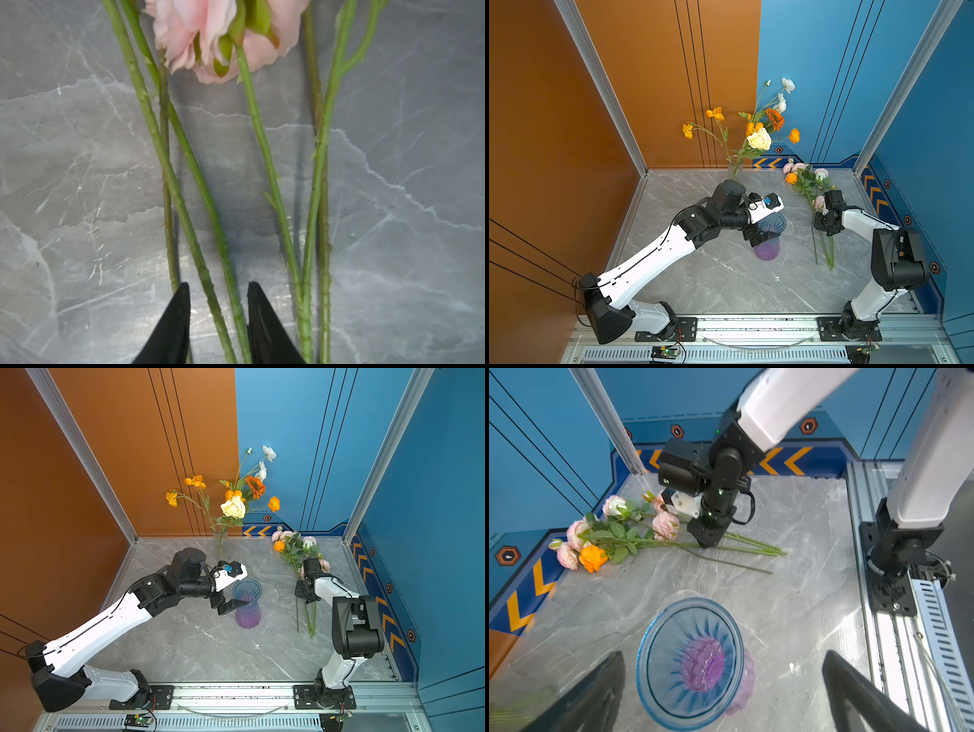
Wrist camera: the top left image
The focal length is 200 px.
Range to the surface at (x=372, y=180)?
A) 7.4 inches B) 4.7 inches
B
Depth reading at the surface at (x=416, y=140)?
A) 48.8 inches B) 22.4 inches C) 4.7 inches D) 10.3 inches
C
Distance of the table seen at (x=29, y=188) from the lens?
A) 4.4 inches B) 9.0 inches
A
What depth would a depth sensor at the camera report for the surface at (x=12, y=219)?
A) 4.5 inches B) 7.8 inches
A
